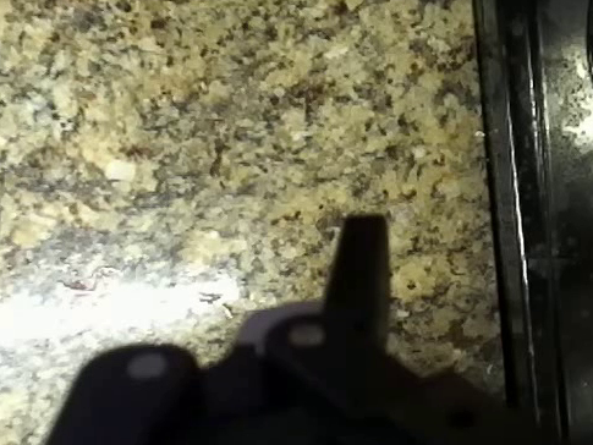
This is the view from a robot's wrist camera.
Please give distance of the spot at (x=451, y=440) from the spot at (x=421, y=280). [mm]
483 millimetres
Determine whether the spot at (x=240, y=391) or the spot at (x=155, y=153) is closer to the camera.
The spot at (x=240, y=391)
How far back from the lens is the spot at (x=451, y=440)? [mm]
89 millimetres
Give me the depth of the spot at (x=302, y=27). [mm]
532 millimetres
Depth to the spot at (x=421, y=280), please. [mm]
568 millimetres
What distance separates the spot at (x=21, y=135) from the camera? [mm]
554 millimetres
